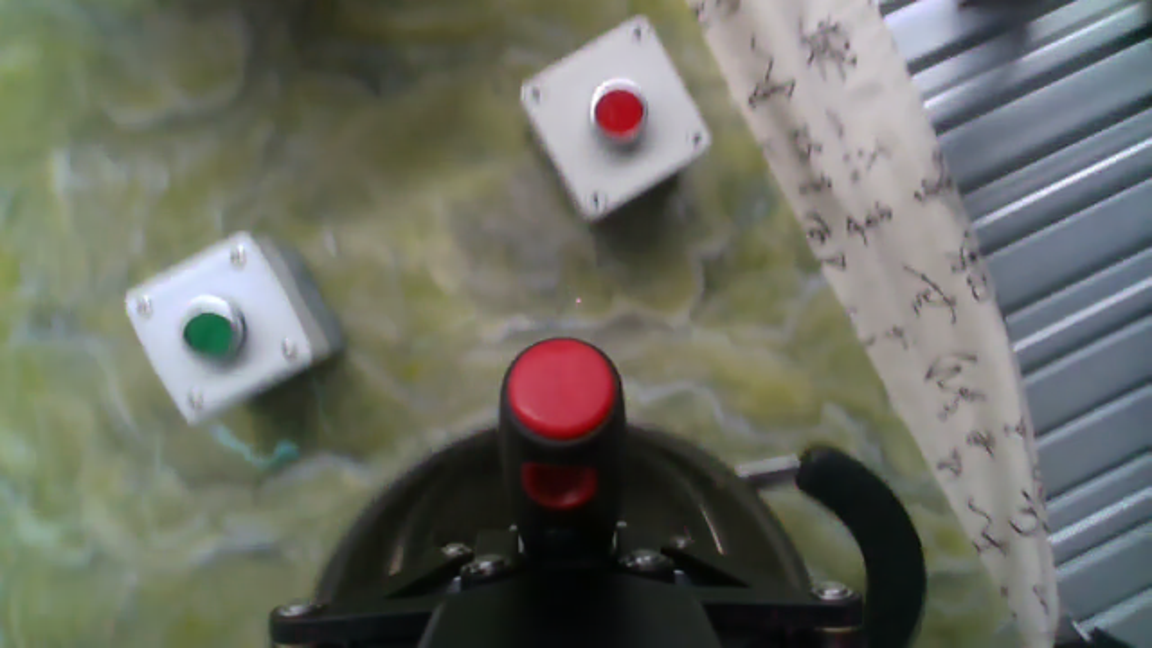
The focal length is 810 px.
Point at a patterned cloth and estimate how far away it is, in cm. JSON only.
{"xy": [825, 96], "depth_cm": 48.8}
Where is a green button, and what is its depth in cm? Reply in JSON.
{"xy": [209, 332], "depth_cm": 40.1}
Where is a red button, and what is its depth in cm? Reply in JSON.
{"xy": [618, 110], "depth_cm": 39.8}
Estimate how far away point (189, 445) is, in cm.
48.4
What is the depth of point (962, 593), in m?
0.507
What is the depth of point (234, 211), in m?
0.482
